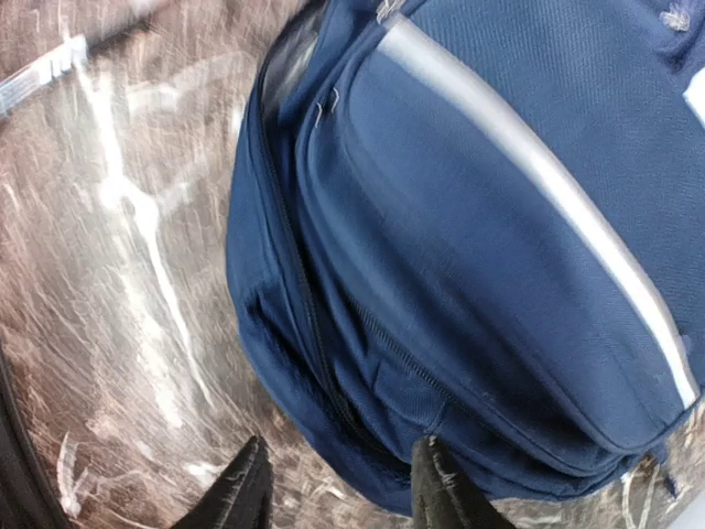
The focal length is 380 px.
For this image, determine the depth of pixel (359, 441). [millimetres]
146
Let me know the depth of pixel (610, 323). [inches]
4.9
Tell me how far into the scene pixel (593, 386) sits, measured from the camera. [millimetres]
127
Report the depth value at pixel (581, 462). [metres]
0.135
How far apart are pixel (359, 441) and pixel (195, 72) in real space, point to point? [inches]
7.9
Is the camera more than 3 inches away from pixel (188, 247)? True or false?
true
